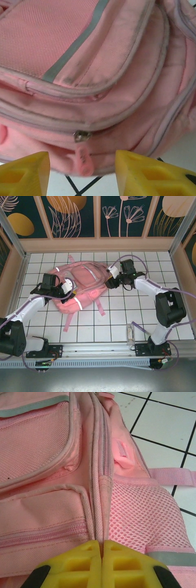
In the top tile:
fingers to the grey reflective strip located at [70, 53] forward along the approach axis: 0.074 m
